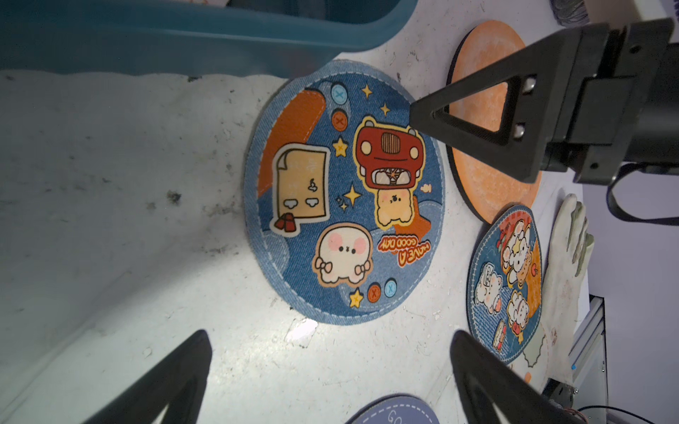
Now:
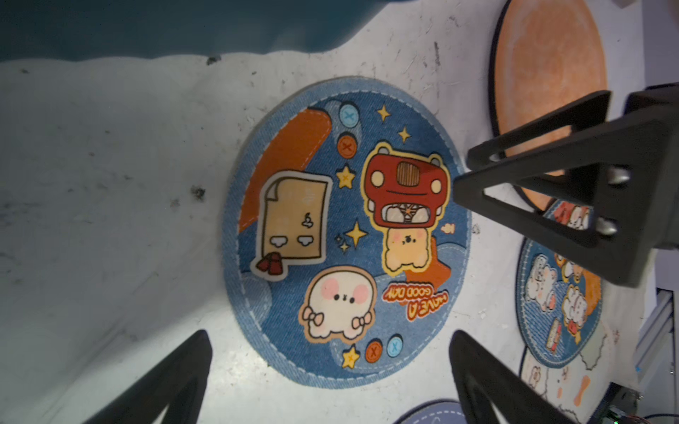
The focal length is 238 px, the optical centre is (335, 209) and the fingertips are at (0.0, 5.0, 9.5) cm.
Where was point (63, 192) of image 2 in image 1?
[41, 192]
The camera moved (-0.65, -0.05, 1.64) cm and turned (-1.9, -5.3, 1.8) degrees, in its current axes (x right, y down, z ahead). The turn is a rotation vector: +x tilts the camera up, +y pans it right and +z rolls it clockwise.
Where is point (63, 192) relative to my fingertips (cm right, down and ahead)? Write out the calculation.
In image 1: (41, 192)
Lens distortion: small
With the camera's turn undone = (41, 192) rotated by (1.9, 5.3, -1.8) degrees = (90, 194)
Parallax in x = 90 - 63 = 27 px
Pixels from centre = 90 - 335 = -245 px
Depth = (focal length * move right - pixels from centre * move ahead) / parallax = (238 * (-0.65) - (-245) * 1.64) / 27 = (-154.7 - (-401.8)) / 27 = 247.1 / 27 = 9.2 cm
Right of the camera = (x - centre x) * depth / focal length = (63 - 335) * 9.2 / 238 = -10.5 cm
Down from the camera = (y - centre y) * depth / focal length = (192 - 209) * 9.2 / 238 = -0.7 cm
From the fingertips = (right, down, depth) - fingertips = (-10.5, -0.7, 9.2) - (0.0, 5.0, 9.5) = (-10.5, -5.7, -0.3) cm
Between the fingers? no
